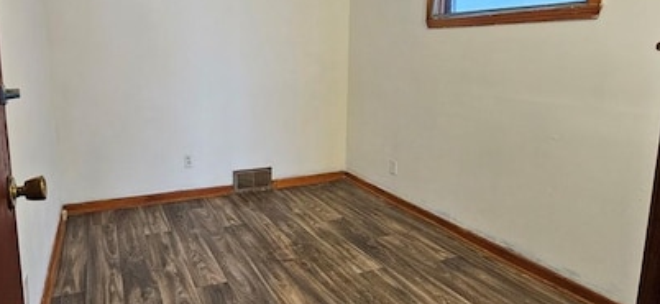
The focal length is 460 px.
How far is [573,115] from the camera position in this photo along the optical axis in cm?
234

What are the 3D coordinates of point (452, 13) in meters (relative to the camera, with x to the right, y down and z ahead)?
(0.77, -0.88, 2.98)

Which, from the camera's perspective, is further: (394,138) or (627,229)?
(394,138)

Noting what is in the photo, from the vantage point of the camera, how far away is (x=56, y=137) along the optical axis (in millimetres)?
2929

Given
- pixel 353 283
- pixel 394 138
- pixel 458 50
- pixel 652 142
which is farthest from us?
pixel 394 138

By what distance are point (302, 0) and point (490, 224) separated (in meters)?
2.20

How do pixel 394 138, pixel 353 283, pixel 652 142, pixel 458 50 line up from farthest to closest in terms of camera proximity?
1. pixel 394 138
2. pixel 458 50
3. pixel 353 283
4. pixel 652 142

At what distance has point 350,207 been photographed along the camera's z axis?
3.53m

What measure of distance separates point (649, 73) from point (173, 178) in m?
2.99

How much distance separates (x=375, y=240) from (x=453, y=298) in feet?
2.35

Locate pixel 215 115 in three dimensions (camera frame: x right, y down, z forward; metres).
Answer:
(-0.90, -0.29, 3.58)

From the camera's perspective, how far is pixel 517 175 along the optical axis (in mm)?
2655

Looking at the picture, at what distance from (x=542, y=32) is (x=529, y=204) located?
0.91 meters

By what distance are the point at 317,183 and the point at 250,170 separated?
25.1 inches

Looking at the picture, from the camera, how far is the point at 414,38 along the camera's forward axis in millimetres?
3218

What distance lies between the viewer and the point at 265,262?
103 inches

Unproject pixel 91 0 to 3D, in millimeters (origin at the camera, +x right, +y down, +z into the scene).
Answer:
(-1611, -1018, 2951)

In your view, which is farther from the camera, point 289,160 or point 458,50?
point 289,160

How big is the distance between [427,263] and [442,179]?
0.67 m

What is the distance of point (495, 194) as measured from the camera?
2791 mm

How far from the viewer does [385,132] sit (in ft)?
12.0

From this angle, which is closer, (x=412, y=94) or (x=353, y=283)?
(x=353, y=283)

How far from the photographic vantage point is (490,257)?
279 cm
